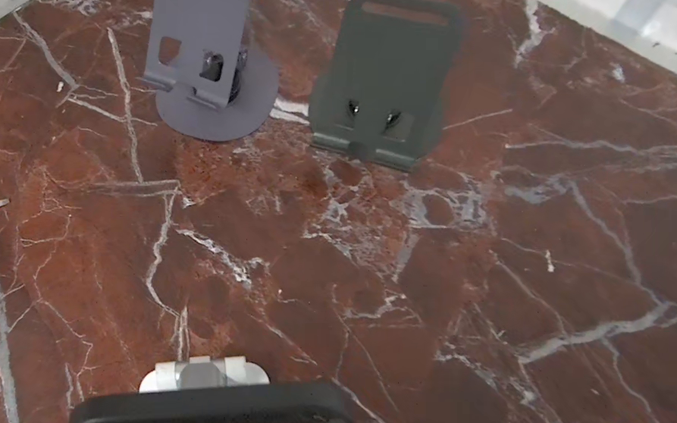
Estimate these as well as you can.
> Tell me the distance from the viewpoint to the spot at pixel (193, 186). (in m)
It's roughly 0.312 m from the lens.
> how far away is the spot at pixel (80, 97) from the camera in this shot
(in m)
Looks like 0.334 m.
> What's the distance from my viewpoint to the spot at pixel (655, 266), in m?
0.331 m.
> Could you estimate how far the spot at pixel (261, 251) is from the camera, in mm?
Roughly 298 mm from the viewpoint.
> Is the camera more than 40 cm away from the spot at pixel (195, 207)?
no
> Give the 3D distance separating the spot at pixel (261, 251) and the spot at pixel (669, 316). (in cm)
Straight line: 20.1 cm.
